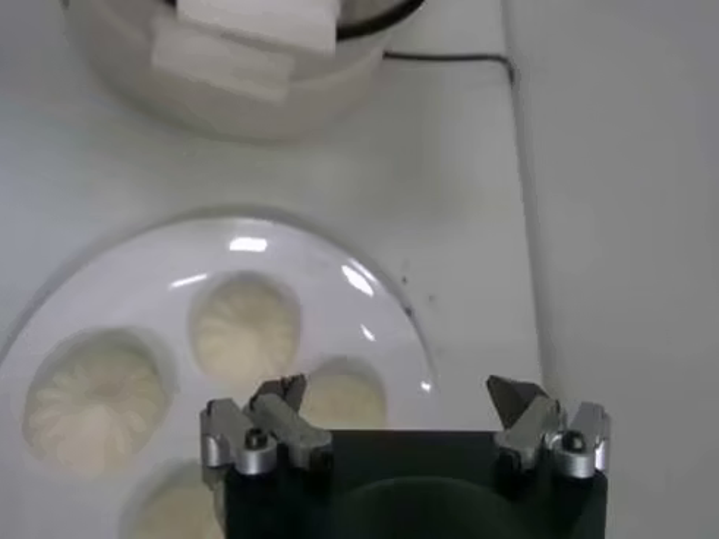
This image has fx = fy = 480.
Query: Which sits closer to the camera, pixel (535, 68) or pixel (218, 142), in this frame?
Result: Pixel (218, 142)
Query: Say the depth of pixel (552, 32). Answer in inches.
Result: 20.2 inches
Query: How far off is pixel (486, 163) from whoever took this picture? Answer in inches.
Result: 19.9 inches
Query: What is the depth value of the plate seen at (385, 317)? Answer in inches.
Result: 16.3 inches
